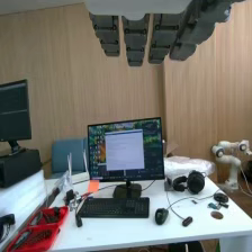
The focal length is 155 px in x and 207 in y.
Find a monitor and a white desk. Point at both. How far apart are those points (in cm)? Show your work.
Monitor: at (125, 148), depth ≈ 111.9 cm
White desk: at (107, 236), depth ≈ 78.7 cm
Difference in the image plane ≈ 31.5 cm
Depth difference = 111.9 − 78.7 = 33.2 cm
Distance = √(difference in the image plane² + depth difference²) = √(31.5² + 33.2²) = 45.8 cm
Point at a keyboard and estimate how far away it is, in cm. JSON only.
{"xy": [114, 207], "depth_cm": 97.2}
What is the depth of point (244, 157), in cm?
273.0
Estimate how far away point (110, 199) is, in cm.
105.4
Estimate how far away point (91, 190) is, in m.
1.111
